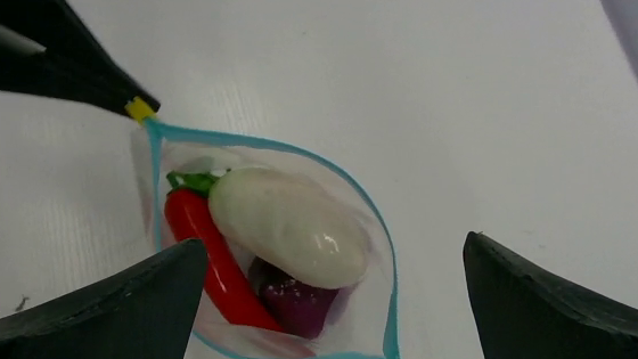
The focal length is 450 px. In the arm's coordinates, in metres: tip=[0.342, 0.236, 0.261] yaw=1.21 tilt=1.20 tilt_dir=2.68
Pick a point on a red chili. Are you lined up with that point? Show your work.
Red chili: at (227, 286)
Spot straight below the gripper: (284, 290)
Gap right in the image ≈ -0.037 m
Gap up in the image ≈ 0.003 m
Image right, in the arm's axes = (cos(yaw), sin(yaw)) = (cos(1.21), sin(1.21)) = (0.353, 0.936)
Image up, in the arm's axes = (-sin(yaw), cos(yaw)) = (-0.936, 0.353)
Move = gap right × image right + gap up × image up = -0.037 × (0.353, 0.936) + 0.003 × (-0.936, 0.353) = (-0.016, -0.034) m
New position = tip + move = (0.342, 0.236) + (-0.016, -0.034) = (0.326, 0.202) m
Distance to move = √((-0.016)² + (-0.034)²) = 0.038 m
Lined up (within 0.02 m)? 0.038 ≥ 0.02, so no
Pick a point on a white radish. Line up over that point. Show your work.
White radish: at (270, 212)
Spot straight below the gripper: (284, 290)
Gap right in the image ≈ -0.014 m
Gap up in the image ≈ 0.045 m
Image right, in the arm's axes = (cos(yaw), sin(yaw)) = (cos(1.21), sin(1.21)) = (0.353, 0.936)
Image up, in the arm's axes = (-sin(yaw), cos(yaw)) = (-0.936, 0.353)
Move = gap right × image right + gap up × image up = -0.014 × (0.353, 0.936) + 0.045 × (-0.936, 0.353) = (-0.047, 0.003) m
New position = tip + move = (0.342, 0.236) + (-0.047, 0.003) = (0.295, 0.239) m
Distance to move = √((-0.047)² + 0.003²) = 0.047 m
Lined up already (within 0.02 m)? 0.047 ≥ 0.02, so no
